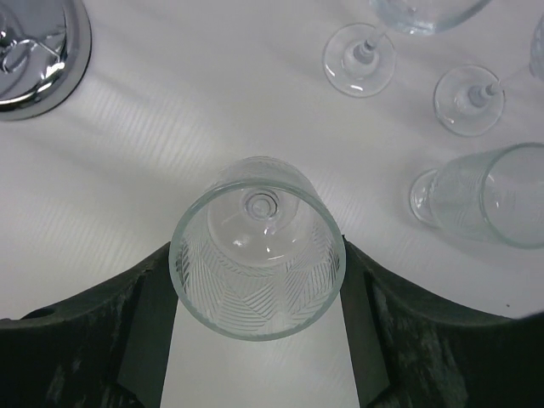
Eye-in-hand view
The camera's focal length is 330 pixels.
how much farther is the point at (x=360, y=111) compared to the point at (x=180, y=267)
~7.2 inches
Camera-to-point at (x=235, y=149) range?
~12.3 inches
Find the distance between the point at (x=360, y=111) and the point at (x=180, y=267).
~9.7 inches
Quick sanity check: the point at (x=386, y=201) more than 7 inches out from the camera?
yes
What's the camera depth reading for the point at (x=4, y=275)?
~12.0 inches
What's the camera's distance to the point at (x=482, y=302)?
~12.8 inches
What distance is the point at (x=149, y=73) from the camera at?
~12.1 inches
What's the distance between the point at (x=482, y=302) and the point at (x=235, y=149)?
~11.1 inches
